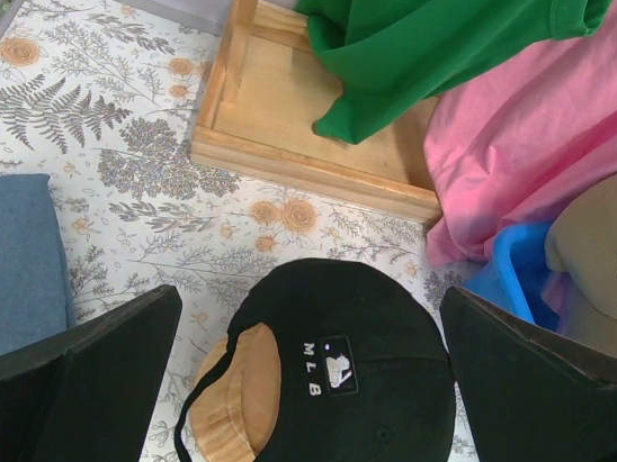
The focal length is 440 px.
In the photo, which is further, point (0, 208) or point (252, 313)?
point (0, 208)

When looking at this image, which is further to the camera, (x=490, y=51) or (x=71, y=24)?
(x=71, y=24)

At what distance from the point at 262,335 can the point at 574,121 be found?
0.378 metres

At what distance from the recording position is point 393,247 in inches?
21.17

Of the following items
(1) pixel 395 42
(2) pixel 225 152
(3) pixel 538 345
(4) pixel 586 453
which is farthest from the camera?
(2) pixel 225 152

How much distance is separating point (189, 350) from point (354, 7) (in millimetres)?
394

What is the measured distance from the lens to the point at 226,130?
52.9 cm

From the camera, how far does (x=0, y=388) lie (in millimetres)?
67

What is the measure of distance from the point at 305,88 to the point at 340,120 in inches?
2.90

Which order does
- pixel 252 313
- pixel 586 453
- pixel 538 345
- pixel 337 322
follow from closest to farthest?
pixel 586 453 → pixel 538 345 → pixel 337 322 → pixel 252 313

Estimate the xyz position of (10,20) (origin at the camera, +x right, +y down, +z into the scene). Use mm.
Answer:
(-341, -241, 510)

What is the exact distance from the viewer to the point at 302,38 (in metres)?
0.601

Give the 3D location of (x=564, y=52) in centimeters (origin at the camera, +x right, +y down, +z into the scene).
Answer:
(24.1, -16.8, 40.4)

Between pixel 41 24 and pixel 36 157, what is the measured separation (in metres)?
0.183

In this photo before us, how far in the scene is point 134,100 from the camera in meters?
0.514

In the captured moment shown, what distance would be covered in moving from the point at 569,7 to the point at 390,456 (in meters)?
0.327

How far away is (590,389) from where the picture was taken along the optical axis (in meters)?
0.068

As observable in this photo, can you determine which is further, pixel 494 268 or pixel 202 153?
pixel 202 153

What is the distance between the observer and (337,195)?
532mm

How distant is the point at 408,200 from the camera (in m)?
0.523

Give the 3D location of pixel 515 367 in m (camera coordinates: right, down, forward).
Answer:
(0.046, 0.030, 0.095)

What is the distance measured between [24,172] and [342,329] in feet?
1.270

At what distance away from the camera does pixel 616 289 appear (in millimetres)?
353
